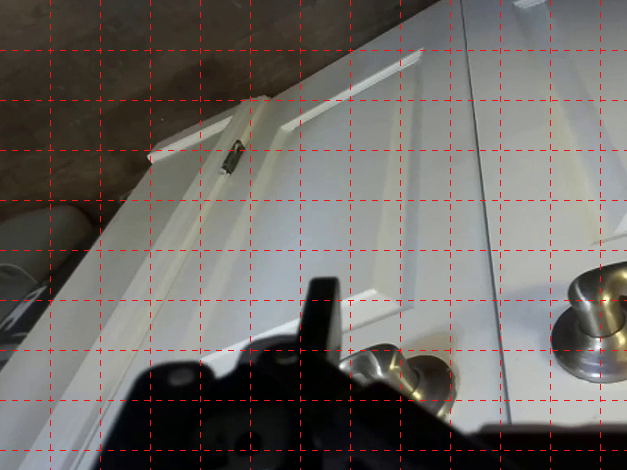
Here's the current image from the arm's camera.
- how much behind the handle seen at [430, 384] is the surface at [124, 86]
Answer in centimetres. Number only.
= 98.4
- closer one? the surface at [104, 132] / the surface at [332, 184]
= surface at [332, 184]
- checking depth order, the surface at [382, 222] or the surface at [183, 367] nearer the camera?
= surface at [183, 367]
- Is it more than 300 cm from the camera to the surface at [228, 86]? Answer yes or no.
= No
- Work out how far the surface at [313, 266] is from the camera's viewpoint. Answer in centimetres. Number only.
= 64.3
